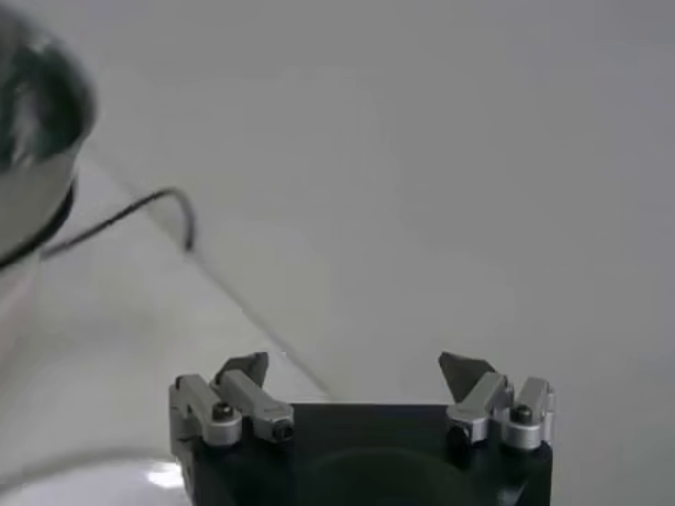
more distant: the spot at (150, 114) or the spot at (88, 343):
the spot at (150, 114)
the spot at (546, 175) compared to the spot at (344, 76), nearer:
the spot at (546, 175)
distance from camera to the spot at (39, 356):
13.4 inches
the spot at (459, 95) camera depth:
13.6 inches
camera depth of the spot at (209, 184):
19.4 inches
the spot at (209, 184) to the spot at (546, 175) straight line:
13.2 inches
